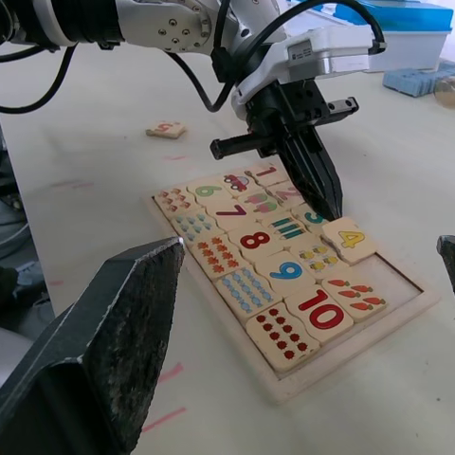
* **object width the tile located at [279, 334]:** 2.8 centimetres.
